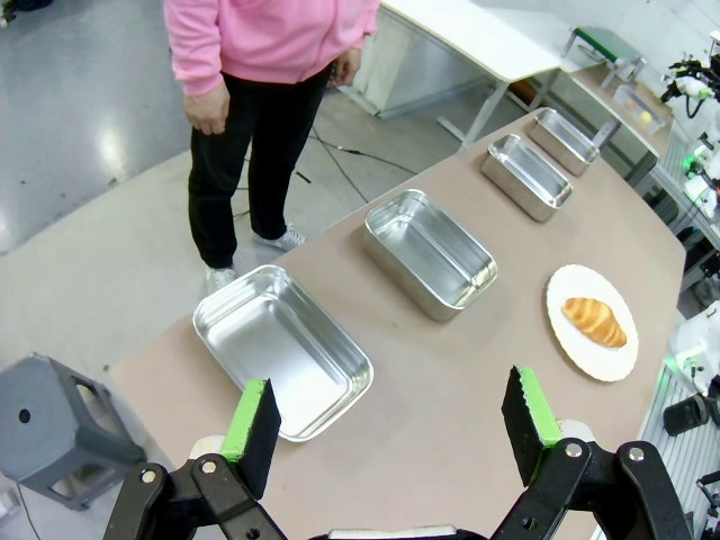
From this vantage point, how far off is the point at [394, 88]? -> 2.116 metres
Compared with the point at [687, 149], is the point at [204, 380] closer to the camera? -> yes
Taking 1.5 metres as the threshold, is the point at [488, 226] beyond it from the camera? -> no
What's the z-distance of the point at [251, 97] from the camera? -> 0.823 metres
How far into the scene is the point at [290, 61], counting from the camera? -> 0.737 metres
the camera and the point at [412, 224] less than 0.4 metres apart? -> no
